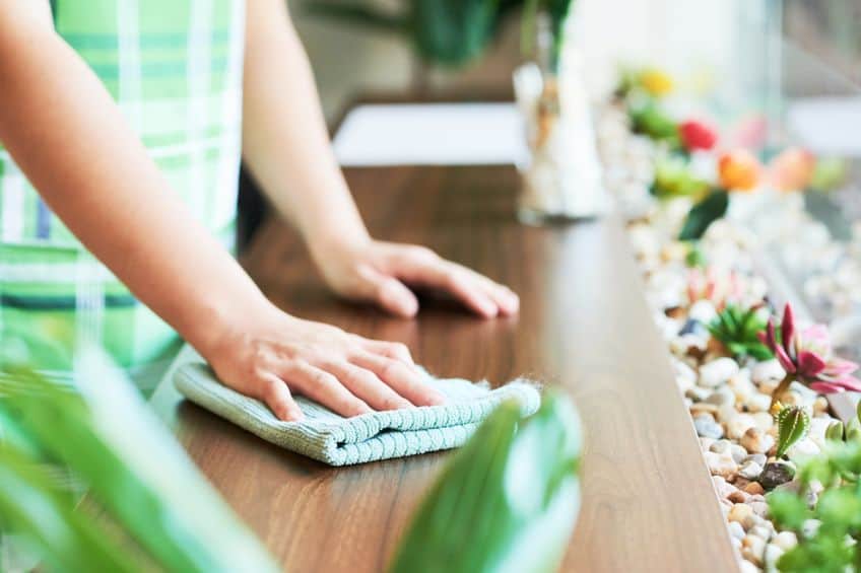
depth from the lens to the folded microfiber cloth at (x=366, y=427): 1.15 m
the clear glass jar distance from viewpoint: 1.80 m
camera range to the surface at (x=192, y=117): 1.47 m
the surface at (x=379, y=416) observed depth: 1.16 m
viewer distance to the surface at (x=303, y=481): 1.13 m
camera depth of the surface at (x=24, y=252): 1.41 m
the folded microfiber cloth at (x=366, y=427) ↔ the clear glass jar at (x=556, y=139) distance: 0.71 m
